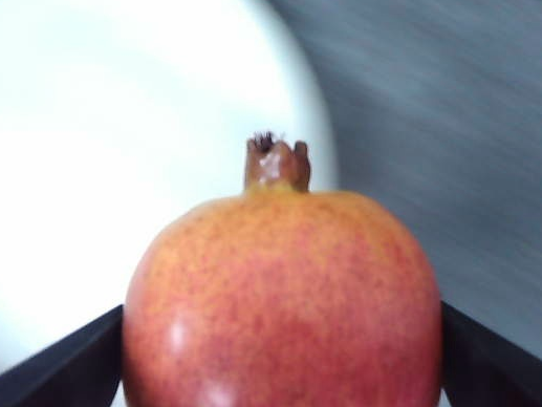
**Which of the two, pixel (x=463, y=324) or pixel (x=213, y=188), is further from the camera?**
pixel (x=213, y=188)

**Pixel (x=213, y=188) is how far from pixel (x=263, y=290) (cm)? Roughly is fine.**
12

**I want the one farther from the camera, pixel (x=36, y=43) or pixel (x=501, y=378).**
pixel (x=36, y=43)

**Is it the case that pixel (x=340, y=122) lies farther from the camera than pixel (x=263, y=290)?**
Yes.

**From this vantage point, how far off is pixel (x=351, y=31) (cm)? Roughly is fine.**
19

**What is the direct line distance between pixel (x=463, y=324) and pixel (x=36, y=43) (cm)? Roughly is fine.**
21

